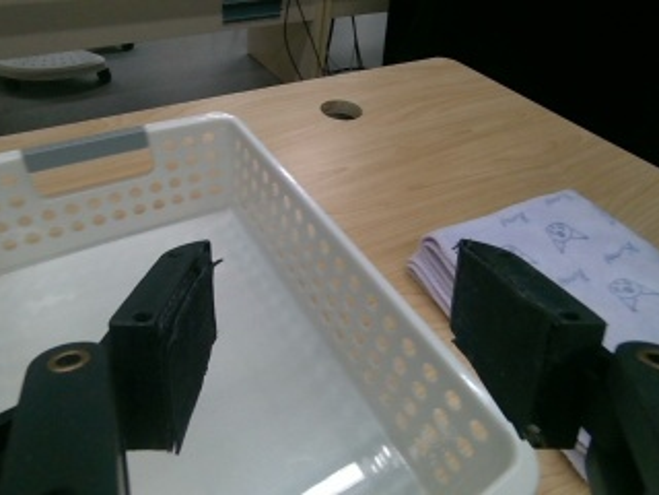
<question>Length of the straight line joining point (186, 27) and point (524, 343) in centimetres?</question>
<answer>153.2</answer>
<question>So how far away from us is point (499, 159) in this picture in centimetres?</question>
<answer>48.3</answer>
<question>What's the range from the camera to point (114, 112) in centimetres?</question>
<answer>154.9</answer>
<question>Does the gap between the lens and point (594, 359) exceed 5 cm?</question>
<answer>Yes</answer>
